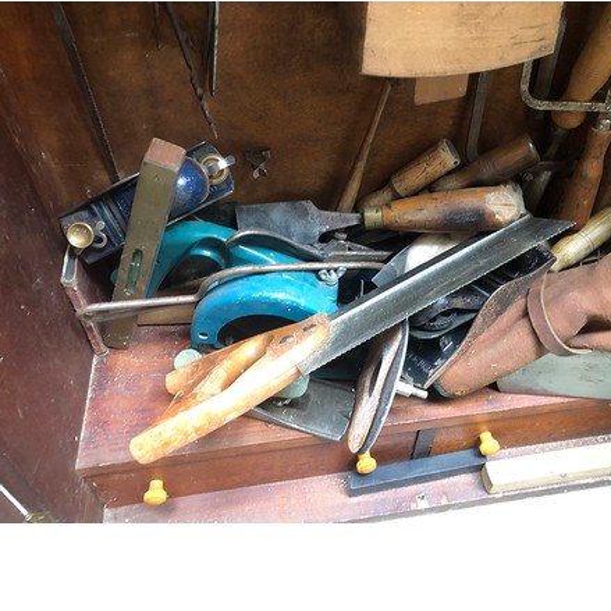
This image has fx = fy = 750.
[request] distance from camera to the saw blade at (x=429, y=284)? Report lengths in cm. A rough figure will do. Spell it out.
[reply] Fifty-nine centimetres.
[request] distance from camera to the spot at (x=576, y=212)? Report lengths in cm. A rough figure will do. Spell it out.
[reply] Sixty-eight centimetres.
[request] distance from camera to the spot at (x=394, y=265)? Report lengths in cm. A rough figure will do. Spell it out.
[reply] Sixty-three centimetres.
[request] distance from camera to the spot at (x=515, y=281)? Report lengths in cm. A rough figure will do. Spell it out.
[reply] Sixty-one centimetres.
[request] distance from camera to the spot at (x=31, y=469)? Report lengths in cm. A rough figure will do. Spell it out.
[reply] Fifty-one centimetres.
[request] Distance, the spot at (x=394, y=265) to the saw blade at (x=429, y=284)? Report lengths in cm. A rough figure will do. Spell it out.
[reply] Five centimetres.
[request] need distance the spot at (x=31, y=469) to the spot at (x=515, y=281)
Report lengths in cm. A rough figure will do. Spell it out.
[reply] Thirty-nine centimetres.
